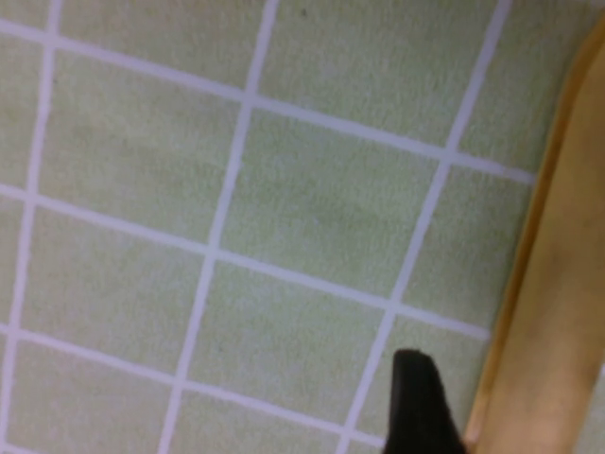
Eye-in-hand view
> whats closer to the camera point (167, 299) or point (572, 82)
point (572, 82)
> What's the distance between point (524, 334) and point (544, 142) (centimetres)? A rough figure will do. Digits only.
4
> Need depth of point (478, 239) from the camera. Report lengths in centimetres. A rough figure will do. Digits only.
13
